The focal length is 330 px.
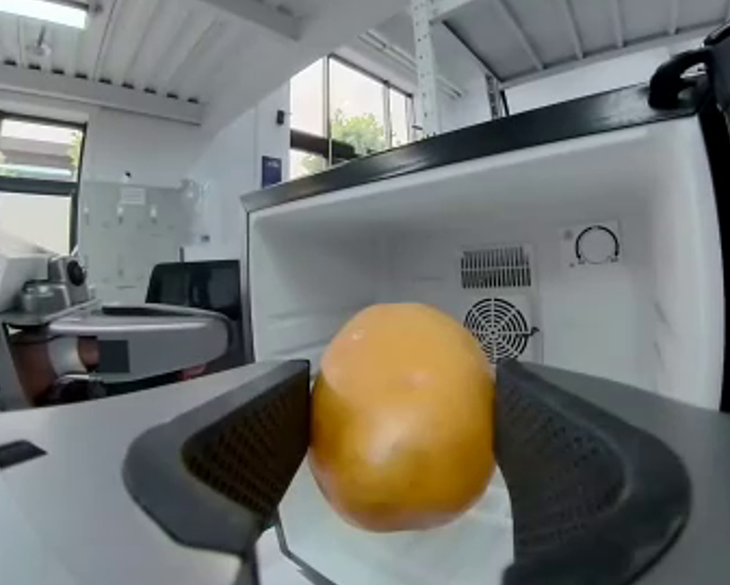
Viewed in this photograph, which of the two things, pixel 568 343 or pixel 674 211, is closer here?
pixel 674 211

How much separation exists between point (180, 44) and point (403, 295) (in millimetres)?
2854

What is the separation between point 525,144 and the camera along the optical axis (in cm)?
14.8

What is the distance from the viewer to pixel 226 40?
1964mm

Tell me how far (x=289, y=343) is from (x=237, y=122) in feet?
12.383

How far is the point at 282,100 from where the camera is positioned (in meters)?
3.620

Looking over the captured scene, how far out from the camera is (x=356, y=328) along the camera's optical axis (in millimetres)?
115

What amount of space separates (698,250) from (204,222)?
3644 millimetres

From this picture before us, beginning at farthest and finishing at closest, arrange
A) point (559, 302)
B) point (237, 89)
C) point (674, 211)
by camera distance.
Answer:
point (237, 89) > point (559, 302) > point (674, 211)

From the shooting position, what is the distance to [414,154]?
19.4cm

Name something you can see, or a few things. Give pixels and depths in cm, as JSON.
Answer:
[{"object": "orange fruit", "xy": [401, 410], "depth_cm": 9.5}]

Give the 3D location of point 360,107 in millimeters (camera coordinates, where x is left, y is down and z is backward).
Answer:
(117, -2833, -4501)

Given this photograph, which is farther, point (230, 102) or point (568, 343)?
point (230, 102)

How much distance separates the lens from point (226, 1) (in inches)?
55.57

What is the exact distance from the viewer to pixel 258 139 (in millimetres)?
3497

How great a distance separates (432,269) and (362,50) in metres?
5.001

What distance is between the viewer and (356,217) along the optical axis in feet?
1.066

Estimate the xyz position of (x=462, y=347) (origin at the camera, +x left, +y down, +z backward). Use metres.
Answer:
(-0.031, 0.019, -0.105)
